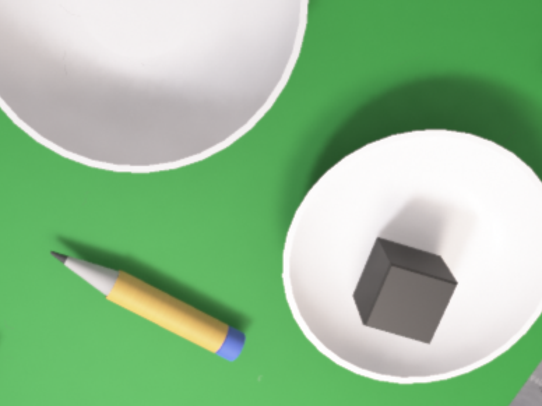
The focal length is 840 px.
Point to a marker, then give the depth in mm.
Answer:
[159, 307], 436 mm

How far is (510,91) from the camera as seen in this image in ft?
1.401

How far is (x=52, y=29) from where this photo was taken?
0.393m

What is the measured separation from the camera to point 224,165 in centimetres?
42.9

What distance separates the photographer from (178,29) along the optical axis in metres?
0.400

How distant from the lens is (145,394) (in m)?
0.471

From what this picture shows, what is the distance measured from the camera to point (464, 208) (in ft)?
1.450

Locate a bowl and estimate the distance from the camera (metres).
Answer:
[133,16], 0.397 metres

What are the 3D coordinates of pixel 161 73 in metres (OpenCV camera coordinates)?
(-0.053, -0.063, 0.406)

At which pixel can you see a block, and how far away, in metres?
(404, 290), 0.414 metres

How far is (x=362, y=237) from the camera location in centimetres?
44.3

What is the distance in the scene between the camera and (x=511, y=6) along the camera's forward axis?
1.355ft
